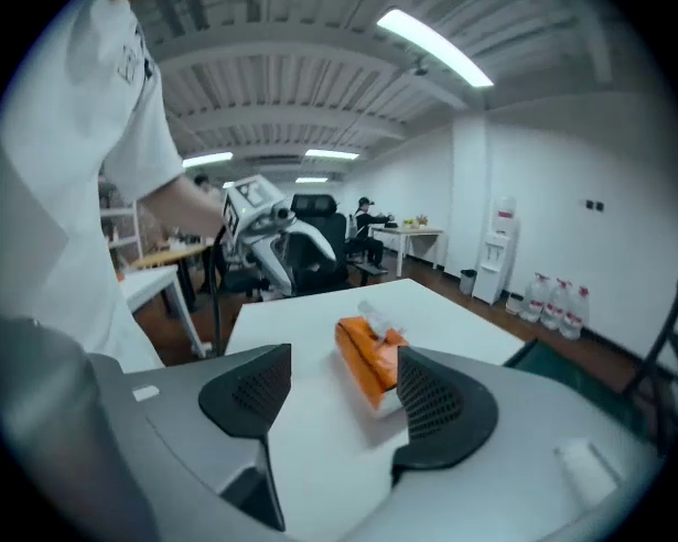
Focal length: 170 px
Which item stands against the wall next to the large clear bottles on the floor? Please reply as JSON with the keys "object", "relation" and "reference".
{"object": "white water dispenser", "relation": "next to", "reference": "large clear bottles"}
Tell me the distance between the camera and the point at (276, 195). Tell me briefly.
25.2 cm.
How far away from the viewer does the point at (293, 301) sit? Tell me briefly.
Roughly 52.9 cm from the viewpoint.
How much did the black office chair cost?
The price of the chair cannot be determined from the photo.
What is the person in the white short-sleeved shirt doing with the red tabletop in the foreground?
The foreground tabletop is white, not red.
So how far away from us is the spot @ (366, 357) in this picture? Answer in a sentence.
I'd estimate 21.3 cm.
